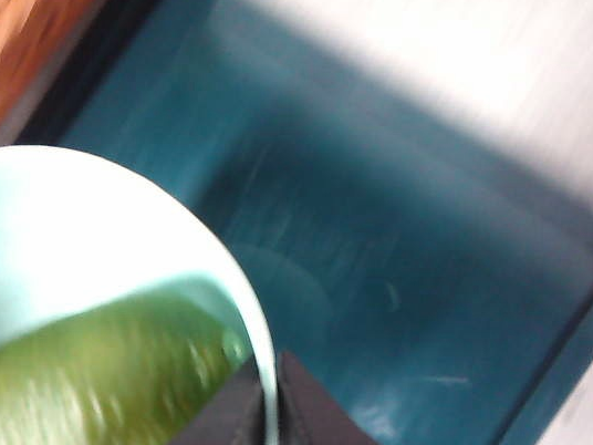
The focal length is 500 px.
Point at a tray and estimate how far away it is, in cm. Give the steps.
Pixel: (404, 296)
Edges: (78, 47), (572, 388)
Apparent size = √((572 - 78)² + (388 - 47)²) = 600 px
Physical size ≈ 27.1 cm
Depth = focal length × physical size / apparent size = 500 × 27.1 / 600 = 22.6 cm
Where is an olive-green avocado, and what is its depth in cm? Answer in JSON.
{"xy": [95, 400], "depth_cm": 11.5}
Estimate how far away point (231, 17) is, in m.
0.24
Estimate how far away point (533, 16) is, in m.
0.22
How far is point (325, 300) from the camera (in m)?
0.22
